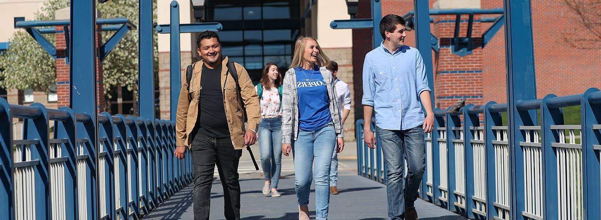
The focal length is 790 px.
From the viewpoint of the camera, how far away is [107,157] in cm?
641

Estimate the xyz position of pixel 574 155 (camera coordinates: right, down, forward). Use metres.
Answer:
(1.70, 0.28, 4.90)

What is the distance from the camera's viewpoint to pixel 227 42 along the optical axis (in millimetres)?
38000

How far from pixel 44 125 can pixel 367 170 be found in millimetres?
9342

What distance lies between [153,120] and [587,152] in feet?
19.2

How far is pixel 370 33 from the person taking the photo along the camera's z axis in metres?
34.3

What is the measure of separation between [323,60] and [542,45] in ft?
92.1

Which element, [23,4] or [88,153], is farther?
[23,4]

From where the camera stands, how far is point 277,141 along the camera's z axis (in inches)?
386

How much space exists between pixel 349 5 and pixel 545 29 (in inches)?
798

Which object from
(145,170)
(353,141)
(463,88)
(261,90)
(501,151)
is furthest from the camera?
(353,141)

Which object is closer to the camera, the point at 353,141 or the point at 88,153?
the point at 88,153

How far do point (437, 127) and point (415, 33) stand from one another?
159cm

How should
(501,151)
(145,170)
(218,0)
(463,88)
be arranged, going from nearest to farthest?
(501,151), (145,170), (463,88), (218,0)

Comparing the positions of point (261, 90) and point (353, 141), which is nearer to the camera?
point (261, 90)

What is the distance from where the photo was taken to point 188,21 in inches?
1043

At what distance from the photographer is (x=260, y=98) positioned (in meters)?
10.1

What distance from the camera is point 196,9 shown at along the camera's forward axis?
13727 millimetres

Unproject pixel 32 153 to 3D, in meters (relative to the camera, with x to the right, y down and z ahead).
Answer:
(-1.47, 0.24, 4.31)

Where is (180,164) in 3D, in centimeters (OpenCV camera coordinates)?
(-180, 81, 1179)

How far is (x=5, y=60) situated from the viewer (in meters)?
38.1

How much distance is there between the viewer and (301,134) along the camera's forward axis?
604cm

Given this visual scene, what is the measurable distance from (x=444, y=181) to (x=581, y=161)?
3.46 meters
